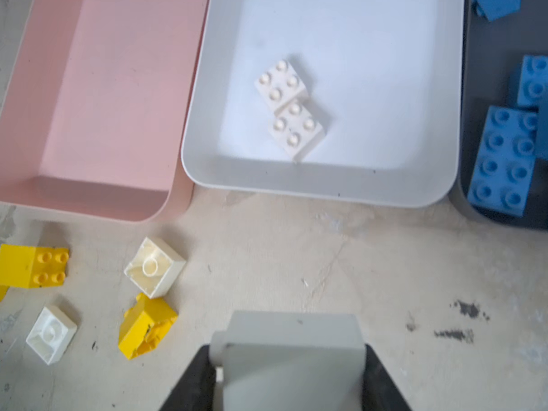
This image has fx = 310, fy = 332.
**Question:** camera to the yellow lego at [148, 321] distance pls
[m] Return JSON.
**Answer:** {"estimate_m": 0.218}

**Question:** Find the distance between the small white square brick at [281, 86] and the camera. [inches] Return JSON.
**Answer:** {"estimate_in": 9.4}

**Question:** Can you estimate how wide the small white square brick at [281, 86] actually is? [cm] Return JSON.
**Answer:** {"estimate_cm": 3.1}

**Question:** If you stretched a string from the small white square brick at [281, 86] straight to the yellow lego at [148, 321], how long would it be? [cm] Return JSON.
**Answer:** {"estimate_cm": 19.0}

